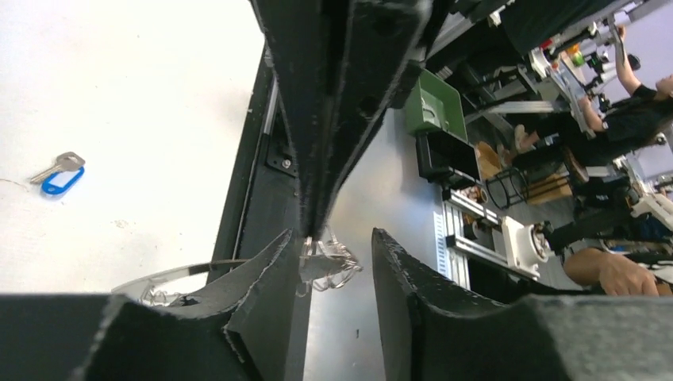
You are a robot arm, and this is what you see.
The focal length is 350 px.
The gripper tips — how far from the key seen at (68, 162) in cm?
The key seen at (68, 162) sits 39.4 centimetres from the gripper's fingertips.
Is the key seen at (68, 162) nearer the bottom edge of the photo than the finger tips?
No.
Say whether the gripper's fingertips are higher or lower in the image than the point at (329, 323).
In the image, the gripper's fingertips appear higher than the point at (329, 323).
